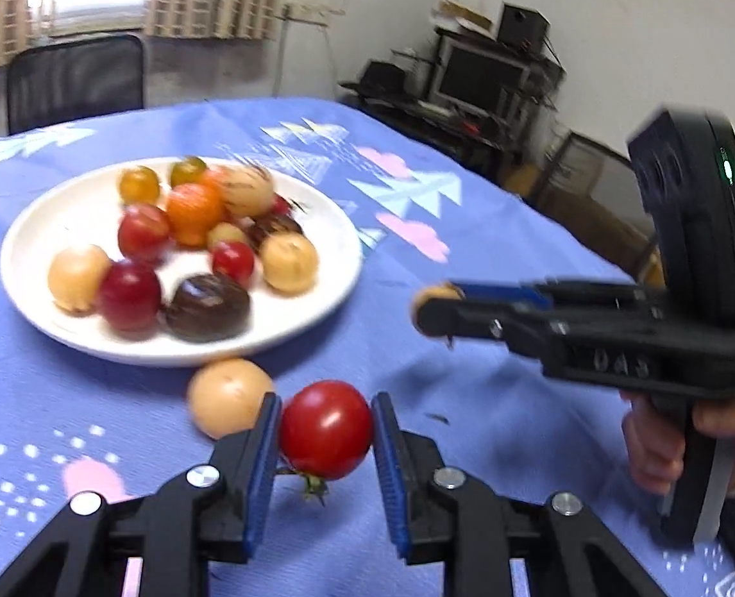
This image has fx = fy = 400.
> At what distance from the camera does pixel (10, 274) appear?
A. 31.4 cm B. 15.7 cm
B
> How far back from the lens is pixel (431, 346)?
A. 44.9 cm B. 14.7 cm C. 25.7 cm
C
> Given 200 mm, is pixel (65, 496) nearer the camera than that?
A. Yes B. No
A
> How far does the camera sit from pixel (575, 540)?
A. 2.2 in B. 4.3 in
A
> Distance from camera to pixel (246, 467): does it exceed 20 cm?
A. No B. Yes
A
